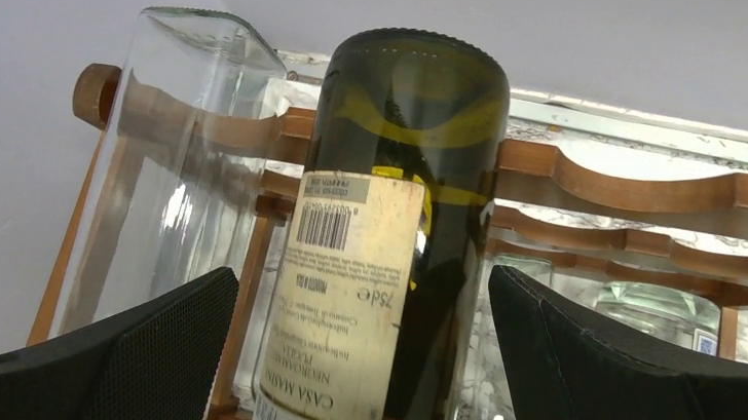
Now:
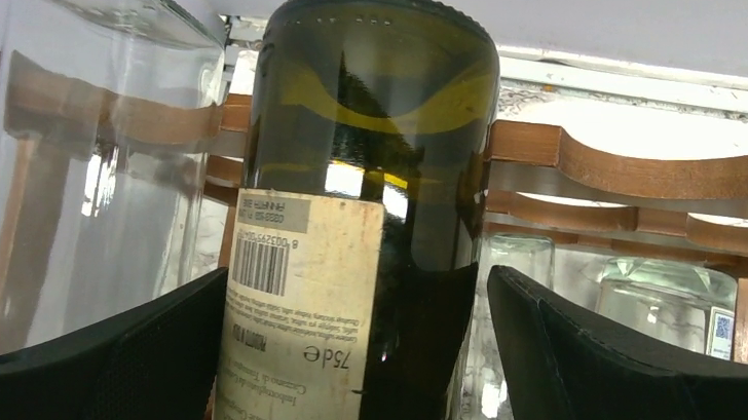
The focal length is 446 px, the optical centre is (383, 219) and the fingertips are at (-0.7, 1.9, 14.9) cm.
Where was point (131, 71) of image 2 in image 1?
[217, 86]
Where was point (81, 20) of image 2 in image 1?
[184, 44]
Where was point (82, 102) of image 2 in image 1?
[165, 108]
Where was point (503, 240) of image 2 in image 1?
[507, 261]
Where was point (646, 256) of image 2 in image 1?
[638, 281]
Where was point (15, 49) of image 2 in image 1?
[132, 65]
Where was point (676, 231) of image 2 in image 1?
[660, 252]
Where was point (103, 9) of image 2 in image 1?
[202, 36]
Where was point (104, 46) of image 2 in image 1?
[199, 66]
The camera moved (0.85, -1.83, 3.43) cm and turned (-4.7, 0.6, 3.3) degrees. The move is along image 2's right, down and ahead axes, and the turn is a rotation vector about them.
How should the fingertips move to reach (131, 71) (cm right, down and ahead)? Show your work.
In image 1: (217, 86)
Lens distortion: small
Corrected for the turn = (217, 86) rotated by (4.7, -0.6, -3.3) degrees = (198, 55)
Disparity in x = 198 - 131 = 67 px
Pixels from centre = 198 - 383 = -185 px
Depth = (focal length * move right - pixels from centre * move ahead) / disparity = (446 * 0.85 - (-185) * 3.43) / 67 = (379.1 - (-634.55)) / 67 = 1013.65 / 67 = 15.1 cm
Right of the camera ≈ -8.7 cm
Down from the camera ≈ -5.1 cm
From the fingertips = (right, down, depth) - fingertips = (-8.7, -5.1, 15.1) - (-0.7, 1.9, 14.9) = (-8.0, -7.0, 0.2) cm
Between the fingers? no
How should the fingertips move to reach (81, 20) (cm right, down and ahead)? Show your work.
In image 1: (184, 44)
Lens distortion: small
Corrected for the turn = (184, 44) rotated by (4.7, -0.6, -3.3) degrees = (160, 12)
Disparity in x = 160 - 81 = 79 px
Pixels from centre = 160 - 383 = -223 px
Depth = (focal length * move right - pixels from centre * move ahead) / disparity = (446 * 0.85 - (-223) * 3.43) / 79 = (379.1 - (-764.89)) / 79 = 1143.99 / 79 = 14.5 cm
Right of the camera ≈ -10.0 cm
Down from the camera ≈ -6.5 cm
From the fingertips = (right, down, depth) - fingertips = (-10.0, -6.5, 14.5) - (-0.7, 1.9, 14.9) = (-9.3, -8.4, -0.4) cm
Between the fingers? no
